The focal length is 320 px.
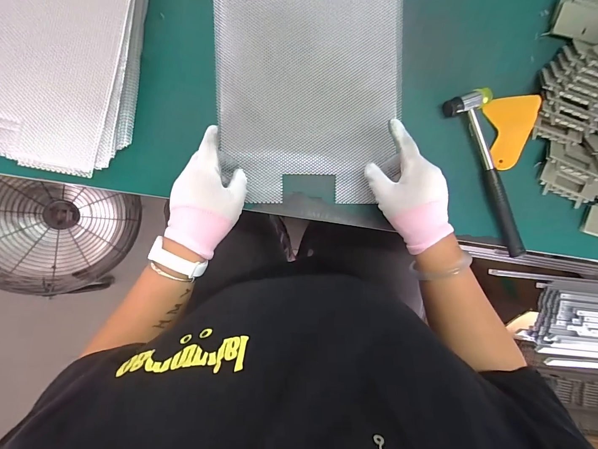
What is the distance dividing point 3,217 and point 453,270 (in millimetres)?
1012

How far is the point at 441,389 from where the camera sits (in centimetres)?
25.2

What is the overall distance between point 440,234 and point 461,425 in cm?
20.6

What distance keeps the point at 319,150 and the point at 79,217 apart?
2.572ft

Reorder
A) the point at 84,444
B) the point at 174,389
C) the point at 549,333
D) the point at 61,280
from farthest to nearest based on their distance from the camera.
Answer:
the point at 61,280 > the point at 549,333 > the point at 174,389 > the point at 84,444

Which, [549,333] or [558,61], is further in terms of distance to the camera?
[549,333]

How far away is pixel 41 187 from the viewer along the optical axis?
83.0 centimetres

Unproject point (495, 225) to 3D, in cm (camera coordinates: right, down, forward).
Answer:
(28.6, 0.2, 46.3)

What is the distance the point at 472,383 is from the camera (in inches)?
10.88

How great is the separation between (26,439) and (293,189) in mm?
358

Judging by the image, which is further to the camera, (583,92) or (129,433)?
(583,92)

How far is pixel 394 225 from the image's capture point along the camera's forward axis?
0.402 metres

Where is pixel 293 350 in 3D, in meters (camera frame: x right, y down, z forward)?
(-0.004, 0.099, 0.251)

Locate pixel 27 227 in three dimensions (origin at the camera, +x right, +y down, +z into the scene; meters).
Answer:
(-0.697, 0.008, 0.814)

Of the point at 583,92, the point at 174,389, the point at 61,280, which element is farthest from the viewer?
the point at 61,280

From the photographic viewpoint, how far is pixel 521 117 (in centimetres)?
44.5

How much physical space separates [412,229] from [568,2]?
1.313 feet

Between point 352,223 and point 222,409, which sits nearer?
point 222,409

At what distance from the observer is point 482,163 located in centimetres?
45.3

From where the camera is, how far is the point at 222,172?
42.1 centimetres

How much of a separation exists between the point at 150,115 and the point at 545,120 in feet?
1.807

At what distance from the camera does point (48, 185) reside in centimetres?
83.9

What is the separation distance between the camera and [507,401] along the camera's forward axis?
0.899ft
